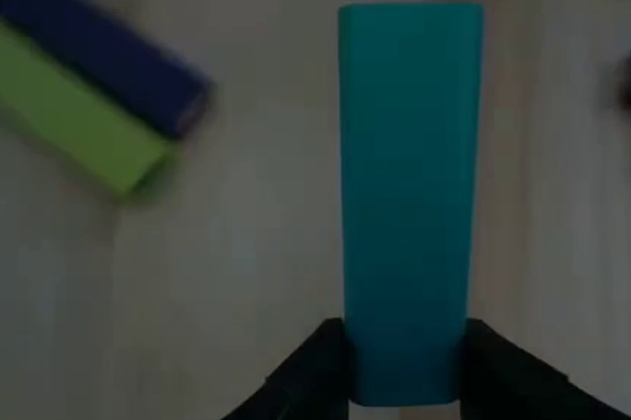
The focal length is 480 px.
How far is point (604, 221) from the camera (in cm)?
20.9
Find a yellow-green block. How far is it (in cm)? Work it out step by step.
Position in the image: (48, 99)
Endpoints: (39, 136), (79, 79)
Size in the image = √((79 - 39)² + (136 - 79)²) = 70 px
True size ≈ 2.4 cm
Distance = focal length × true size / size in the image = 480 × 2.4 / 70 = 16.5 cm
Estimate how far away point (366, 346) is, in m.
0.098
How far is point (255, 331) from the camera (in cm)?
18.1
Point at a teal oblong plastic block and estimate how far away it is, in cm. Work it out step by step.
Position in the image: (408, 43)
Endpoints: (343, 204), (472, 204)
Size in the image = 472 - 343 = 129 px
True size ≈ 2.4 cm
Distance = focal length × true size / size in the image = 480 × 2.4 / 129 = 8.9 cm
